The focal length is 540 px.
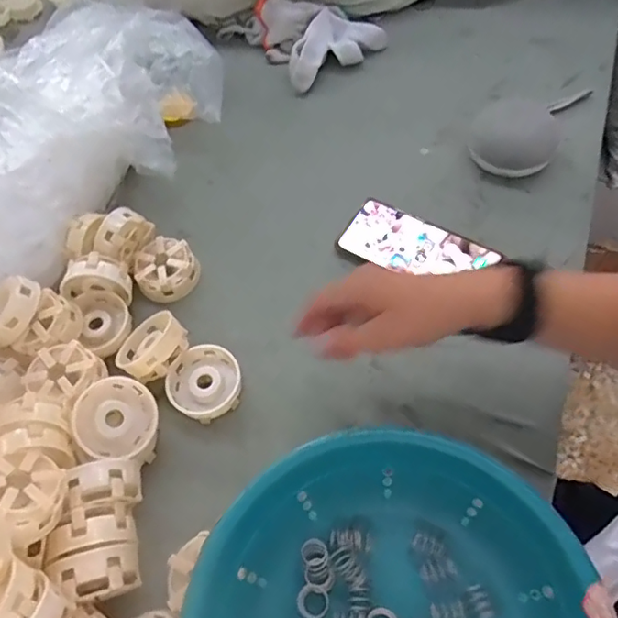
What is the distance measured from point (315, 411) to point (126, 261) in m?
0.26

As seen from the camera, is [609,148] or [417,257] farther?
[609,148]

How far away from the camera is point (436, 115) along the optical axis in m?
0.69

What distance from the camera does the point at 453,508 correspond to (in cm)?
42.0

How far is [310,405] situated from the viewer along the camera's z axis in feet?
1.64

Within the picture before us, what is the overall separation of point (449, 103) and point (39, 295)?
53.5 cm

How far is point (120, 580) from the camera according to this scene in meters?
0.39

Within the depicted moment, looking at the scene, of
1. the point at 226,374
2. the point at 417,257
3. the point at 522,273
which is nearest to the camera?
the point at 522,273

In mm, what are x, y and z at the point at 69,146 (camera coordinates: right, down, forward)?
(-250, -169, 558)

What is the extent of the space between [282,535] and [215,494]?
3.47 inches

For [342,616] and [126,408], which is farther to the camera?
[126,408]

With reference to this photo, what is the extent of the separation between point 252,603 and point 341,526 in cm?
8.9

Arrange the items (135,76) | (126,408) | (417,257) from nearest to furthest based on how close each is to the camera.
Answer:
1. (126,408)
2. (417,257)
3. (135,76)

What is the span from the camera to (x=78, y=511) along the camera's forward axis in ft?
1.33

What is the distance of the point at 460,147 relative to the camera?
0.65 meters

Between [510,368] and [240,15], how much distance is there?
2.054 ft

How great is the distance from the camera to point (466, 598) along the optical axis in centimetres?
39.7

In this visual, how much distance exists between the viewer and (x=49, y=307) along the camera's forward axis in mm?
511

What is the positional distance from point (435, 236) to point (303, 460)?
11.78 inches

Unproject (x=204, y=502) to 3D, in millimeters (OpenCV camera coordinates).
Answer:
(-94, 175, 483)

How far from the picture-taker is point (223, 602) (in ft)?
1.22

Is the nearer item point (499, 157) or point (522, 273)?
point (522, 273)

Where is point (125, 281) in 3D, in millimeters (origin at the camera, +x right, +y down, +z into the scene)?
(-187, -28, 546)
